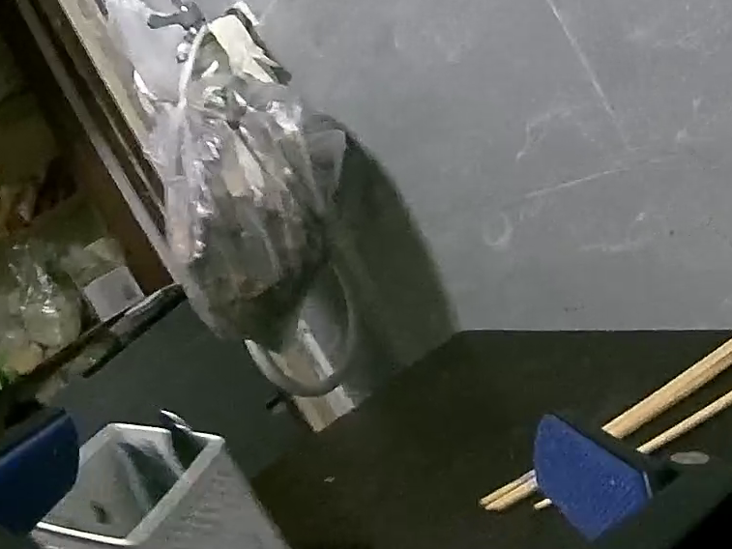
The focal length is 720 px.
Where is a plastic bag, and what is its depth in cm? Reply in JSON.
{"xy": [250, 166], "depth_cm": 72.1}
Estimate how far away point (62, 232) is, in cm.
213.0
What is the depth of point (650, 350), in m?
0.518
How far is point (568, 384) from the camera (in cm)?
55.5
